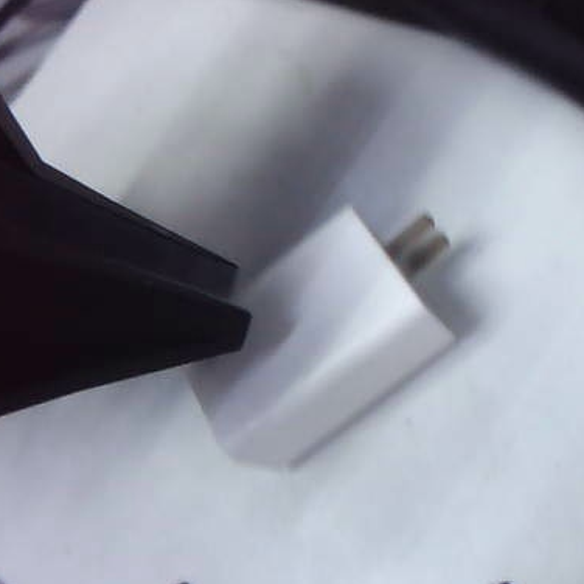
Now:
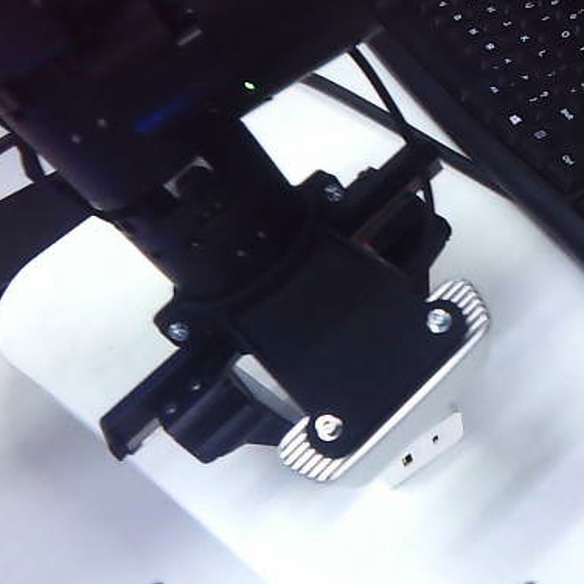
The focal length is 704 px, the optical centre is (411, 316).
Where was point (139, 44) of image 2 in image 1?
moved
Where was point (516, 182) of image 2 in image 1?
[453, 6]
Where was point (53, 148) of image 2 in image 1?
moved
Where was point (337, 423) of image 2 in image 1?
out of view
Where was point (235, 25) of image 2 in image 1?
moved
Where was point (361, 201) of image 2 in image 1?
moved
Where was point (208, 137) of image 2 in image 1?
moved
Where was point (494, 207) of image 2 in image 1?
[439, 59]
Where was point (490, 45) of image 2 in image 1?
out of view
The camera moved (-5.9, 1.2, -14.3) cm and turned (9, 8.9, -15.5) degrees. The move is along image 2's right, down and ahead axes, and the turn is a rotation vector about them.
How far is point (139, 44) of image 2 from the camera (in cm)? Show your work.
Match in image 1: it moved, so can't triangulate
Depth ≈ 18.5 cm
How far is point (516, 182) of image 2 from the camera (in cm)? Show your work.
Match in image 1: (453, 6)
Lens distortion: small
Corrected for the turn = (453, 6) rotated by (-9, -8.9, 15.5) degrees = (408, 137)
Disparity in x = 408 - 516 = -108 px
Pixels from centre = 408 - 411 = -3 px
Depth = (focal length × move right - pixels from centre × move ahead) / disparity = (704 × (-5.9) - (-3) × (-14.3)) / (-108) = (-4153.6 - 42.9) / (-108) = -4196.5 / (-108) = 38.9 cm
